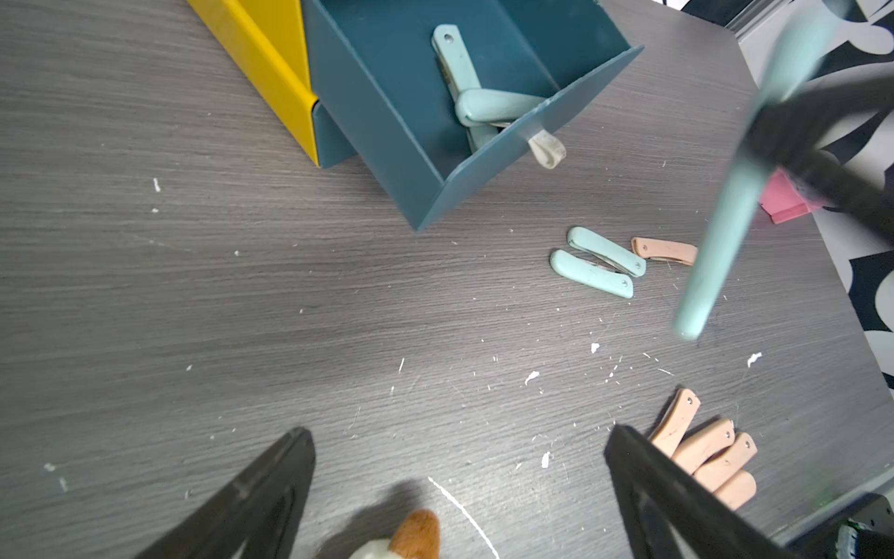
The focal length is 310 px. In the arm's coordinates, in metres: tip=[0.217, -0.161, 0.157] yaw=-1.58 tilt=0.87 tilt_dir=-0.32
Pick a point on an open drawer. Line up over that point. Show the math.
Open drawer: at (387, 122)
Spot straight below the gripper: (385, 415)
Error right in the image ≈ -0.026 m
Error up in the image ≈ 0.123 m
Image right, in the arm's axes = (cos(yaw), sin(yaw)) = (cos(-1.58), sin(-1.58)) = (-0.009, -1.000)
Image up, in the arm's axes = (-sin(yaw), cos(yaw)) = (1.000, -0.009)
Move = error right × image right + error up × image up = -0.026 × (-0.009, -1.000) + 0.123 × (1.000, -0.009) = (0.123, 0.025) m
Goal = tip + move = (0.217, -0.161) + (0.123, 0.025) = (0.340, -0.136) m
Distance to move = √(0.123² + 0.025²) = 0.126 m
Lined up before the move (within 0.02 m)? 0.126 ≥ 0.02, so no
